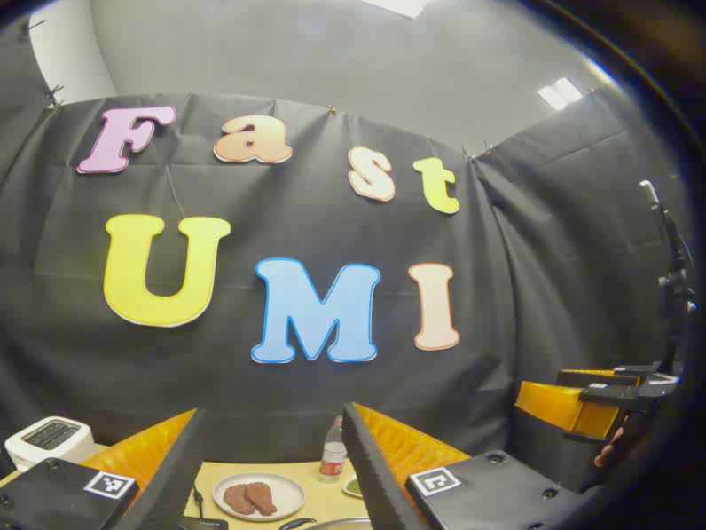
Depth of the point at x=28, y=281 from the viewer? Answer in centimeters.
39.3cm or so.
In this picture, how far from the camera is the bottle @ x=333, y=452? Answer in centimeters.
Somewhere near 53.1cm.
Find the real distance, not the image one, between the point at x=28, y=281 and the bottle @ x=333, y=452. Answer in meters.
Best guess: 1.000m.
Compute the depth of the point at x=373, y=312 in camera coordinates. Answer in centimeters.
Its depth is about 77.0cm.
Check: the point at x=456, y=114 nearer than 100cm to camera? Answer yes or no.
No
